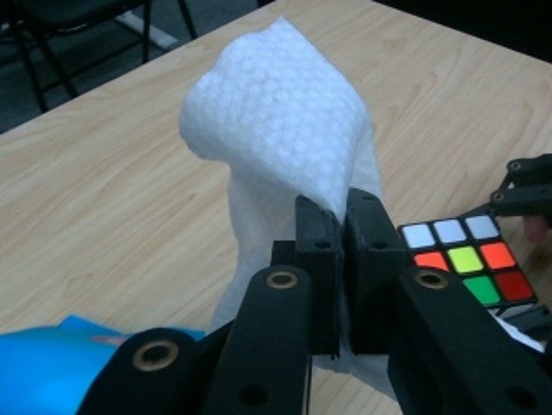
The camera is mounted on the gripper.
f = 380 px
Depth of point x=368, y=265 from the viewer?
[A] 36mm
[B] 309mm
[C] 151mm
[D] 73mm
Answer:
D
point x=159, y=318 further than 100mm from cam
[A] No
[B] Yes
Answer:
B
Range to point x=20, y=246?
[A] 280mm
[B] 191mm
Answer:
A
